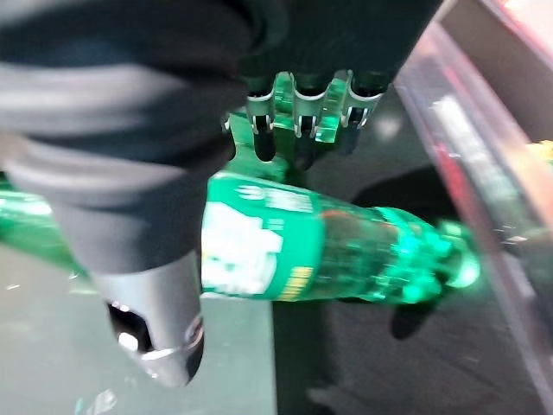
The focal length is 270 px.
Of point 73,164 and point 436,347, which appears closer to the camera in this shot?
point 73,164

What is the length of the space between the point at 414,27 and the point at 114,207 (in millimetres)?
90

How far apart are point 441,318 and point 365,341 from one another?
5.7 cm

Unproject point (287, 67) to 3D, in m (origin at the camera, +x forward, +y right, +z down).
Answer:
(0.085, 0.007, -0.048)

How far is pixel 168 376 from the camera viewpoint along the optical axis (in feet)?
0.278

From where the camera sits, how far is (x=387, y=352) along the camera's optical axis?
195 mm

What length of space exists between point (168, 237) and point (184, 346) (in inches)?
1.48

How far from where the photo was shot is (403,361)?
0.610 feet

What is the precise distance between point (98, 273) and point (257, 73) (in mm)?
73

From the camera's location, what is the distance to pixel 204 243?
104 mm

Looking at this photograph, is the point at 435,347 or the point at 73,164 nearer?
the point at 73,164

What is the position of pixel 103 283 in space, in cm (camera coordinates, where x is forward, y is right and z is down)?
(6.7, -3.9, 1.5)

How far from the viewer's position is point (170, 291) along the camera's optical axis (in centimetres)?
7.0

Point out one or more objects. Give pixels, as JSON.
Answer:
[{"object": "green bottle", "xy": [310, 253]}]

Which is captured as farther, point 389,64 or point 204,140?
point 389,64

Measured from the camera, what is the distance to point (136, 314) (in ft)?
0.234

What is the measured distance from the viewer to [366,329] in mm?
210

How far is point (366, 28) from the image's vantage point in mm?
73
